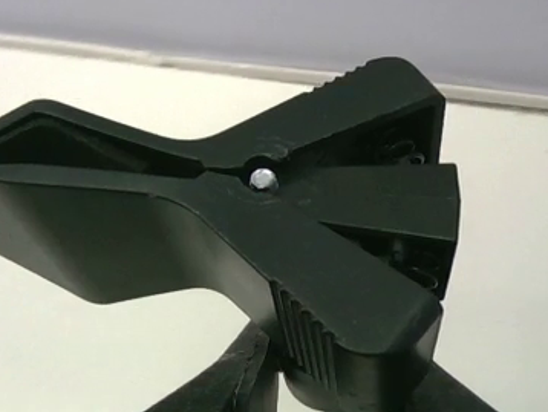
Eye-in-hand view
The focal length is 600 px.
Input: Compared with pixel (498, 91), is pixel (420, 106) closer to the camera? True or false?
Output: True.
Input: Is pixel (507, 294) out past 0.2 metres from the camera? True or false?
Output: True.
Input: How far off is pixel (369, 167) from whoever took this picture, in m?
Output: 0.104
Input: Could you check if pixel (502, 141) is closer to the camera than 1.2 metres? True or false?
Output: True.
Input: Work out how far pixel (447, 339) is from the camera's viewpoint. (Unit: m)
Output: 0.380
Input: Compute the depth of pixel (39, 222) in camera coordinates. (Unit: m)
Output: 0.106
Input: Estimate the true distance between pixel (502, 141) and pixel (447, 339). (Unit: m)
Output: 0.179
